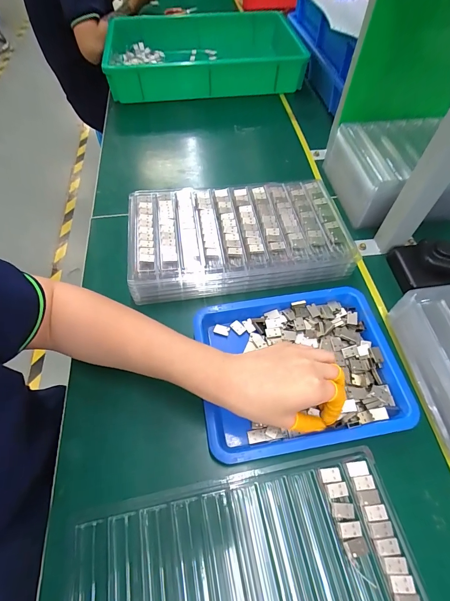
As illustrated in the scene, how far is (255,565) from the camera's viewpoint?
0.278 meters

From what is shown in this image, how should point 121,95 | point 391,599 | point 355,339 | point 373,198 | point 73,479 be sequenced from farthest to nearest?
point 121,95 > point 373,198 > point 355,339 > point 73,479 > point 391,599

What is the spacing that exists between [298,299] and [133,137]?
517 millimetres

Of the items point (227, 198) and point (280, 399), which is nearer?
point (280, 399)

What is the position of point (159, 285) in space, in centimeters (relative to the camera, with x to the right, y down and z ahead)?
(-8.2, -1.9, 39.0)

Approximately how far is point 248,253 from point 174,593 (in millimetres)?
350

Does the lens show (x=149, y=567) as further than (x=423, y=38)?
No

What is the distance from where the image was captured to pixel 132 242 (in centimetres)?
40.9

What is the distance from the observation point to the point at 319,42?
0.650m

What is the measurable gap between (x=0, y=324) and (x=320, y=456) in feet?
1.041

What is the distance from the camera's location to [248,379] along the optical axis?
27.2cm

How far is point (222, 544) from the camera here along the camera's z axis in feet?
0.932

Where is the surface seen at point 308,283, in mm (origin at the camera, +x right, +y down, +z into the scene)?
(117, -24, 433)

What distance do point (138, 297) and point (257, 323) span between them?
15.7cm

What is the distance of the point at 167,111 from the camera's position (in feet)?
2.390

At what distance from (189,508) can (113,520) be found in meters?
0.069

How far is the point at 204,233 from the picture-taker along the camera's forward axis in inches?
16.51

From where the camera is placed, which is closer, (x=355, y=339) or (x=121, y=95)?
(x=355, y=339)

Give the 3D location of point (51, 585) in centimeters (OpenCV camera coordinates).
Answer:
(-14.7, 24.1, 26.3)

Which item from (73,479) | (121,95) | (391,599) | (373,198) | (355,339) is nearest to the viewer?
(391,599)

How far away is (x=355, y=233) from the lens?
478mm

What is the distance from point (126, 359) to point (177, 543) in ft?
0.571

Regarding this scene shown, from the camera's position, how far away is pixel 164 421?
0.344m
